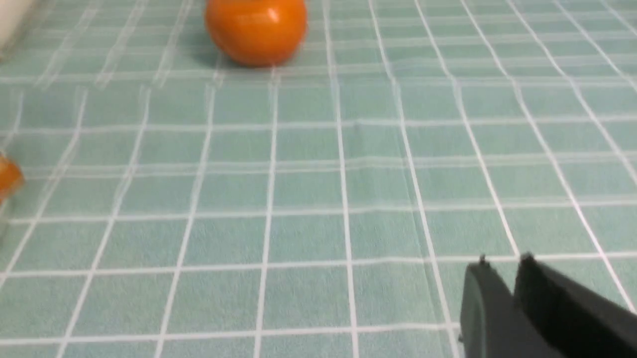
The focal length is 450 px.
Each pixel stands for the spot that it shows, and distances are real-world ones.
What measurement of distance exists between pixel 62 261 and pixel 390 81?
0.897ft

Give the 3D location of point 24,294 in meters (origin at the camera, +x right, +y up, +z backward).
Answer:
(-0.167, -0.059, -0.248)

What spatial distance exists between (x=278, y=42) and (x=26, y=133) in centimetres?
20.4

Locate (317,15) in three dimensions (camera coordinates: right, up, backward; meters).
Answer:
(-0.011, 0.177, -0.465)

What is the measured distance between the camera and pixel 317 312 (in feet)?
0.78

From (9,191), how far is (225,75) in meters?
0.18

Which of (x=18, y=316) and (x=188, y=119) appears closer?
(x=18, y=316)

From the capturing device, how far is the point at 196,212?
28.7 cm

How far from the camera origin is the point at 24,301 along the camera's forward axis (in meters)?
0.24

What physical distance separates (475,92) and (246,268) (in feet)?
0.78

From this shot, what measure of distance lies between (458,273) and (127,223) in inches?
7.92

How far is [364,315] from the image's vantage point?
0.774 feet

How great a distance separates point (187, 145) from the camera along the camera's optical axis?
33.1cm

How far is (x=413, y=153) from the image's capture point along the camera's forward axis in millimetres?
322

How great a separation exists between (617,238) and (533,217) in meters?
0.05

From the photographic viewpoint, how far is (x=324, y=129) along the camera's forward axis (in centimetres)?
34.2

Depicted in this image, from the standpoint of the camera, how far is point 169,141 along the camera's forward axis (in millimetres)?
335

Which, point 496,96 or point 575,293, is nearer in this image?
point 575,293

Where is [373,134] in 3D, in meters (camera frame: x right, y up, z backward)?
(0.034, 0.039, -0.337)

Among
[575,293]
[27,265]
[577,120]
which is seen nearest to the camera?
[575,293]

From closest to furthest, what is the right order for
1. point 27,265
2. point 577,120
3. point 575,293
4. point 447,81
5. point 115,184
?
point 575,293, point 27,265, point 115,184, point 577,120, point 447,81

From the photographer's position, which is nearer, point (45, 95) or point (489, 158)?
point (489, 158)

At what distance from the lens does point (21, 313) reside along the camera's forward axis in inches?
9.45
